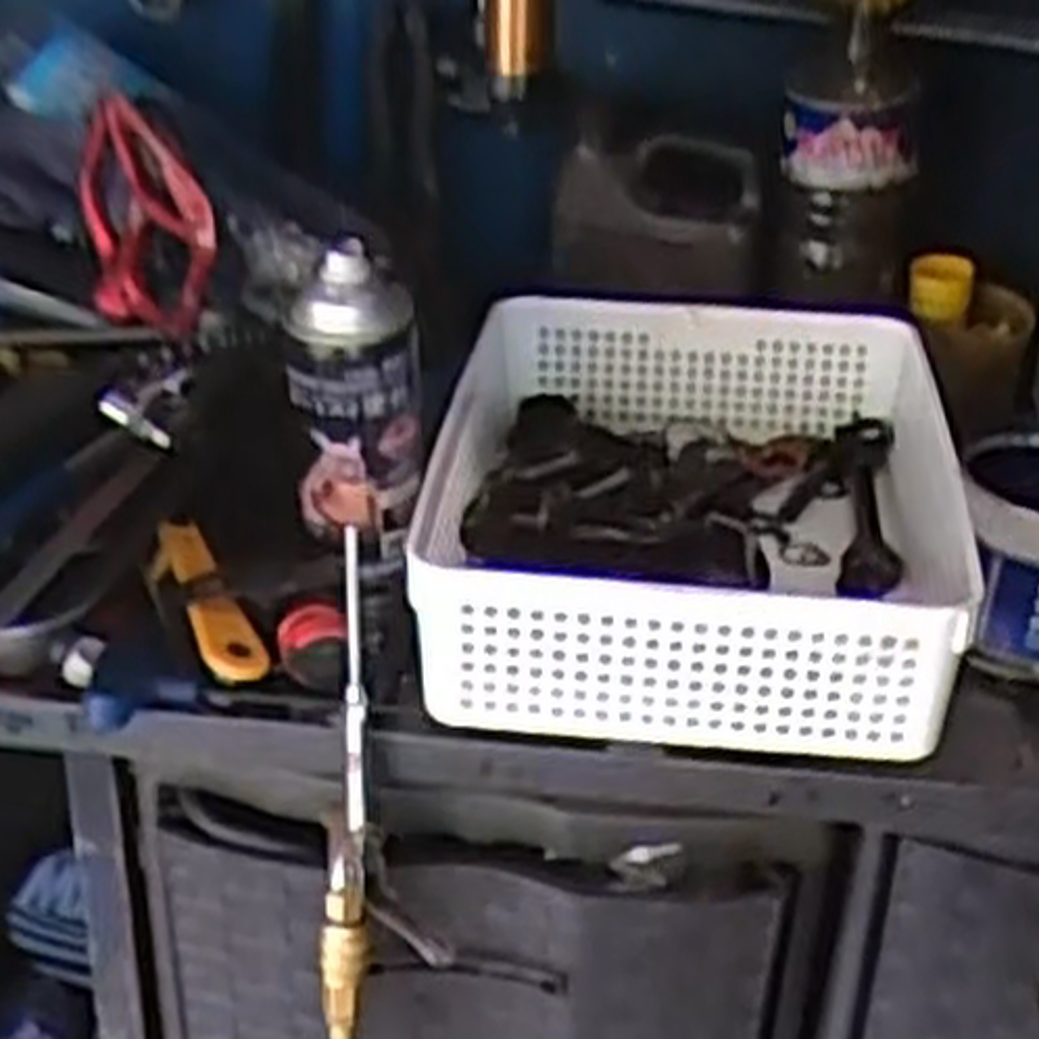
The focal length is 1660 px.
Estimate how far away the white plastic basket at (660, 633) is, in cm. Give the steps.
Endpoints: (407, 531), (973, 527)
Physical size ~ 28.9 cm
Size in pixels = sqrt((973 - 407)**2 + (531 - 527)**2) = 566 px
Depth = focal length * physical size / size in pixels = 1660 * 28.9 / 566 = 84.8 cm
